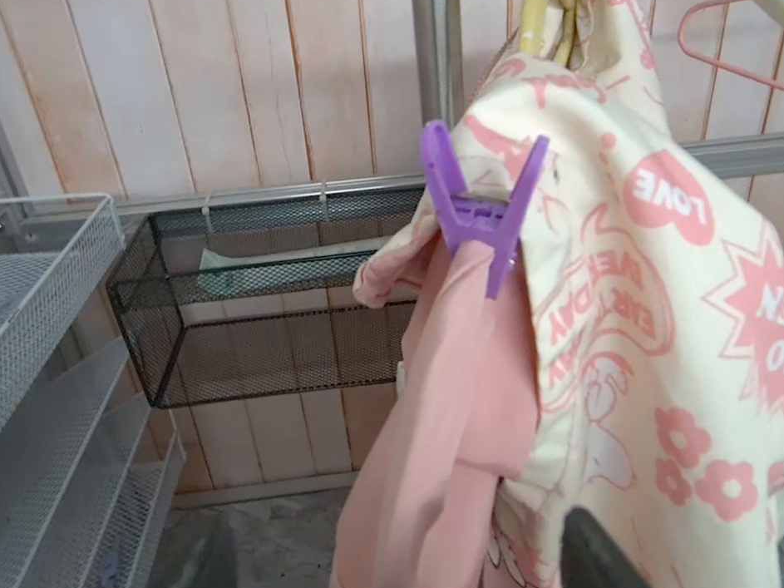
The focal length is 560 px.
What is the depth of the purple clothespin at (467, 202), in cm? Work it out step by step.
True size ≈ 2.3 cm
Edge pixels: (428, 191), (524, 219)
Size in the image = √((524 - 428)² + (219 - 191)²) = 100 px
Distance = focal length · true size / size in the image = 560 · 2.3 / 100 = 12.9 cm
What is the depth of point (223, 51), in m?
0.51
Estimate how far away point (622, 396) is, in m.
0.17
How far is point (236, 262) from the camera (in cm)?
46.2
